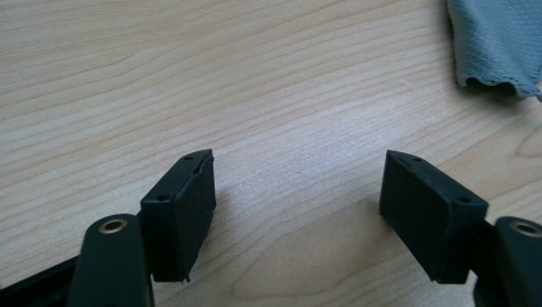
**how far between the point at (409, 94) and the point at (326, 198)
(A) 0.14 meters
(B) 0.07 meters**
(B) 0.07 meters

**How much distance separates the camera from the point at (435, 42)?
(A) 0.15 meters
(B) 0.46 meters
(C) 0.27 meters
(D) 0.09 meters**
(A) 0.15 meters

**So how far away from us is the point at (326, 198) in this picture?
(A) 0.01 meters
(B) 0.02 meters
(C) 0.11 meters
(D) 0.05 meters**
(C) 0.11 meters

